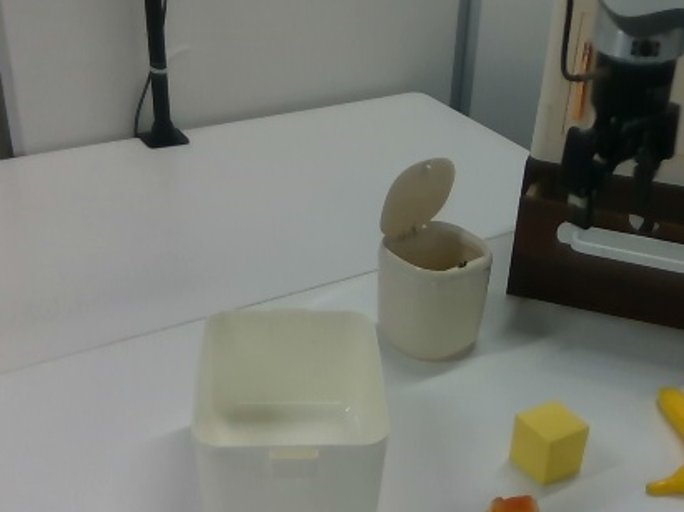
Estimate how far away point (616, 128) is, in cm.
95.5
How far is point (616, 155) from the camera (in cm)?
96.4
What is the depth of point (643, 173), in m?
1.04
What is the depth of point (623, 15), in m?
0.78
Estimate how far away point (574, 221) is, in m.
1.00
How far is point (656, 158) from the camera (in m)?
1.02
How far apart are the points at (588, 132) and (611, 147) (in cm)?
3.3
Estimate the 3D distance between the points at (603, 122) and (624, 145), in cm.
3.2
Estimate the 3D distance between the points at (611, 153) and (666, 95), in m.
0.07
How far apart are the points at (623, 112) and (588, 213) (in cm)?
10.5
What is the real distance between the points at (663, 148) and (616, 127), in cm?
9.9
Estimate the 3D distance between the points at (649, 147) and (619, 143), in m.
0.05
